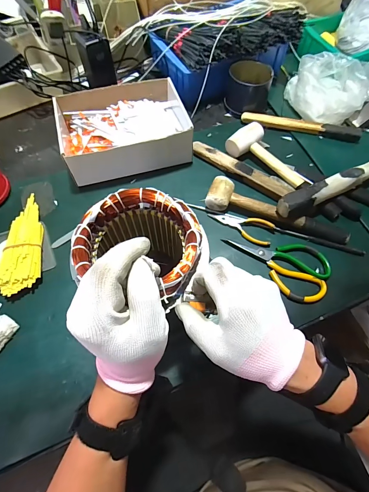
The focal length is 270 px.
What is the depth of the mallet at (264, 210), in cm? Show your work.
Edge pixels: (211, 183), (345, 244)
Real span ≈ 26.9 cm
Span in the image = sqrt((345 - 211)^2 + (244 - 183)^2) = 147 px
Depth = focal length * real span / span in the image = 270 * 26.9 / 147 = 49.4 cm
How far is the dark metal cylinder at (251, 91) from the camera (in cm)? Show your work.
Edge pixels: (239, 61), (239, 116)
Real span ≈ 12.7 cm
Span in the image = 116 - 61 = 55 px
Depth = focal length * real span / span in the image = 270 * 12.7 / 55 = 62.3 cm
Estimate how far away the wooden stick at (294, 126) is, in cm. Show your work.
Edge pixels: (240, 118), (361, 136)
Real span ≈ 27.1 cm
Span in the image = sqrt((361 - 240)^2 + (136 - 118)^2) = 122 px
Depth = focal length * real span / span in the image = 270 * 27.1 / 122 = 60.0 cm
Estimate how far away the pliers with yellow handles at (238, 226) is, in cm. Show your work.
Edge pixels: (209, 215), (269, 246)
Real span ≈ 12.3 cm
Span in the image = sqrt((269 - 209)^2 + (246 - 215)^2) = 68 px
Depth = focal length * real span / span in the image = 270 * 12.3 / 68 = 48.8 cm
